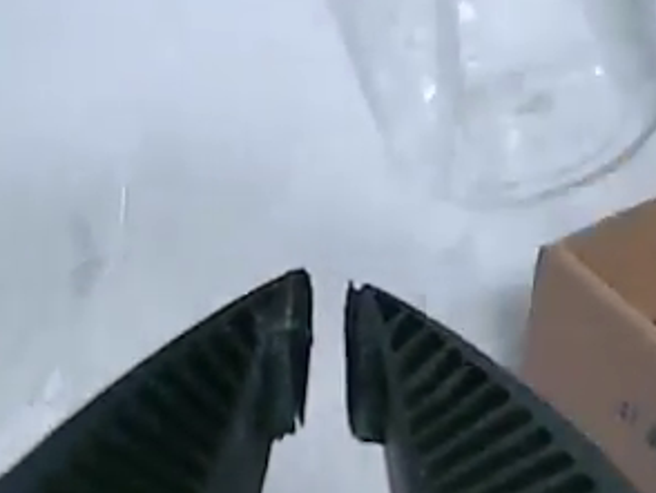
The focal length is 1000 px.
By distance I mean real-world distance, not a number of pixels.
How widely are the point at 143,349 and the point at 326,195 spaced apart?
106 mm

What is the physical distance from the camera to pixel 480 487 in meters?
0.098

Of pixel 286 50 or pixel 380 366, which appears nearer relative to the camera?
pixel 380 366

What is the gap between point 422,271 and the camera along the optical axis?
35.4cm

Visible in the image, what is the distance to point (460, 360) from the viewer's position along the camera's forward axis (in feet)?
0.387

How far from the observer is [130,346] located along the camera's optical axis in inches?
12.61

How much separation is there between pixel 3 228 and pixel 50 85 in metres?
0.112

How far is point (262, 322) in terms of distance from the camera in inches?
4.99

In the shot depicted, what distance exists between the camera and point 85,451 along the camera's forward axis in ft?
0.337

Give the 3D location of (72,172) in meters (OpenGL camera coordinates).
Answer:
(-0.100, 0.029, -0.401)

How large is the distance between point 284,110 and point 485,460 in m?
0.357

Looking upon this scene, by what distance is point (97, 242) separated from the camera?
1.196 ft

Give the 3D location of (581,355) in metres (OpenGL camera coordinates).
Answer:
(0.066, -0.029, -0.263)

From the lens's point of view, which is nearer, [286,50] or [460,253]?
[460,253]

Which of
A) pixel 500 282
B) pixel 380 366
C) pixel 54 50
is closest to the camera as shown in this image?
pixel 380 366

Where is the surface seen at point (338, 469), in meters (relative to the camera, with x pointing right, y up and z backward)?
(0.003, -0.061, -0.281)

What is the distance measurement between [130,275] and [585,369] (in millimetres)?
162

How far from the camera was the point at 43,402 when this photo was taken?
302 mm

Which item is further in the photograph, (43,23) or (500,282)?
(43,23)

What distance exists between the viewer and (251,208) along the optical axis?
1.257ft

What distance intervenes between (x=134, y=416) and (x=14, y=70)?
0.398 metres

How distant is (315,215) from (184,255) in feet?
0.173

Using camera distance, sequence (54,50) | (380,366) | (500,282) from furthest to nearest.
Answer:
(54,50), (500,282), (380,366)
